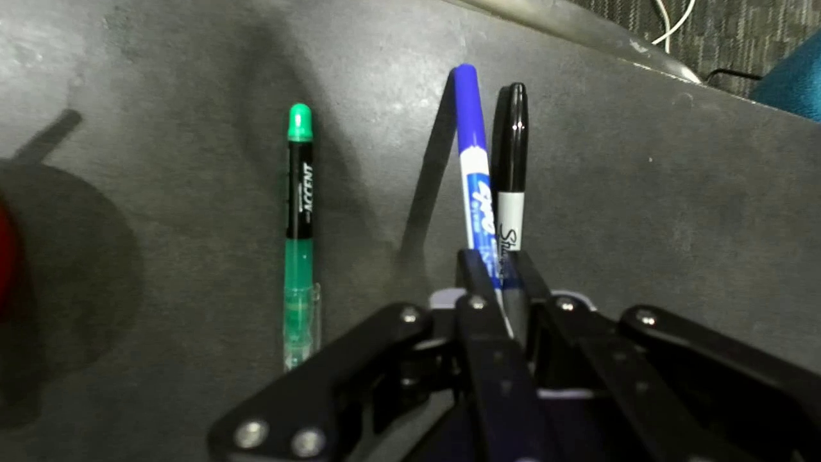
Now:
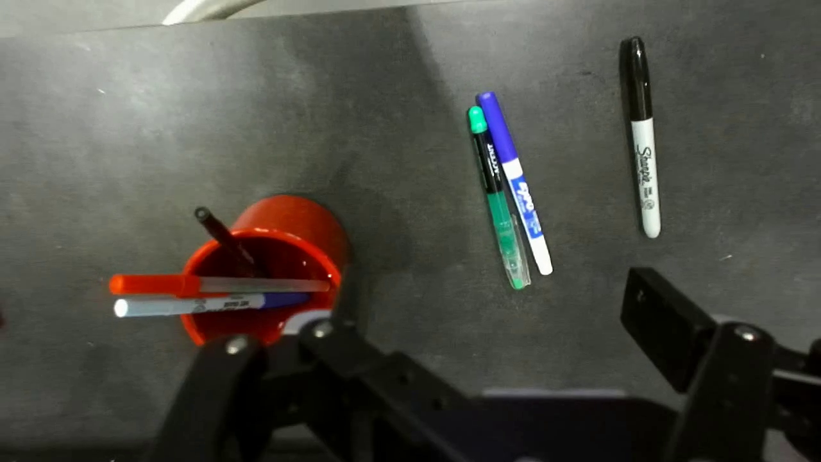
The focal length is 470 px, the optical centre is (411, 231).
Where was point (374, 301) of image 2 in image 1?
[47, 380]
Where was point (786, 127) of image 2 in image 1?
[665, 252]
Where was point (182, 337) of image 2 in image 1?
out of view
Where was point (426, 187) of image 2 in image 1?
[189, 205]
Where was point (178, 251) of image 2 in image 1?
out of view
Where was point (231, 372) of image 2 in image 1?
on the gripper
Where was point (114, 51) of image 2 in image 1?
out of view
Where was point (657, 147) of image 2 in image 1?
[525, 235]
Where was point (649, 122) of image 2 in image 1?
[519, 198]
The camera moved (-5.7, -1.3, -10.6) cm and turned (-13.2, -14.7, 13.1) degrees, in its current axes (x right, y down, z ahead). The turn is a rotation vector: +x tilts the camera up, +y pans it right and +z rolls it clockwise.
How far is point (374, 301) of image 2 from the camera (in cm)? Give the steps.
In image 1: (47, 380)
Lens distortion: small
With the camera's turn undone = (47, 380) rotated by (13.2, 14.7, -13.1) degrees = (246, 307)
Disparity in x = 246 − 374 = -128 px
Pixels from centre = 246 − 411 = -165 px
Depth = (focal length × move right − pixels from centre × move ahead) / disparity = (470 × (-5.7) − (-165) × (-10.6)) / (-128) = (-2679 − 1749) / (-128) = -4428 / (-128) = 34.6 cm
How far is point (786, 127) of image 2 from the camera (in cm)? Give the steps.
In image 1: (665, 252)
Lens distortion: small
With the camera's turn undone = (665, 252) rotated by (13.2, 14.7, -13.1) degrees = (847, 46)
Disparity in y = 46 − 127 = -81 px
Pixels from centre = 46 − 231 = -185 px
Depth = (focal length × move down − pixels from centre × move ahead) / disparity = (470 × (-1.3) − (-185) × (-10.6)) / (-81) = (-611 − 1961) / (-81) = -2572 / (-81) = 31.8 cm
